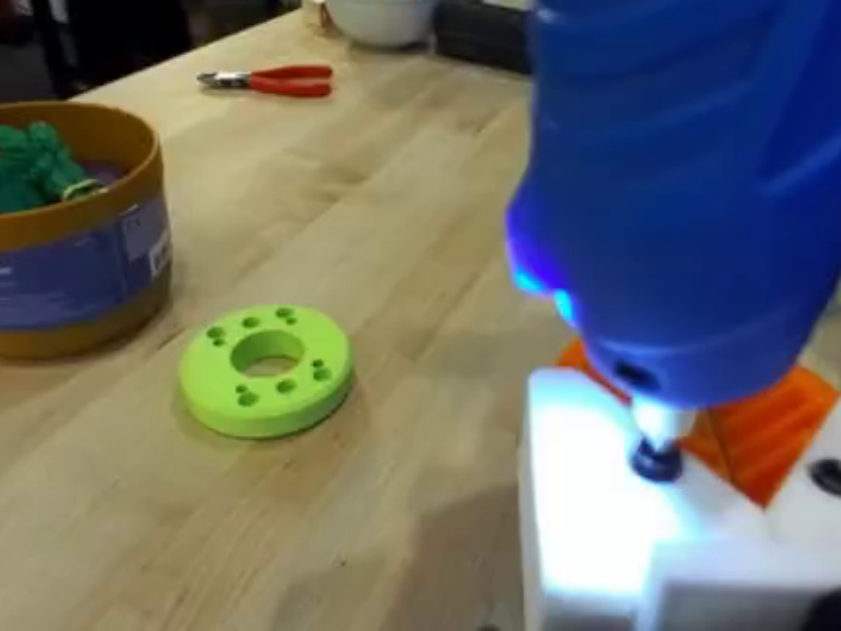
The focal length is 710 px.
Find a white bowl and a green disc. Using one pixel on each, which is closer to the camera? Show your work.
White bowl: at (386, 20), depth: about 80.3 cm
Green disc: at (252, 406), depth: about 35.8 cm
Comparison: 35.8 < 80.3
Closer to the camera: green disc
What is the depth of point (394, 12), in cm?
79.8
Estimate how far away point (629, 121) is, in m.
0.096
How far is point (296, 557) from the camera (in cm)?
30.8
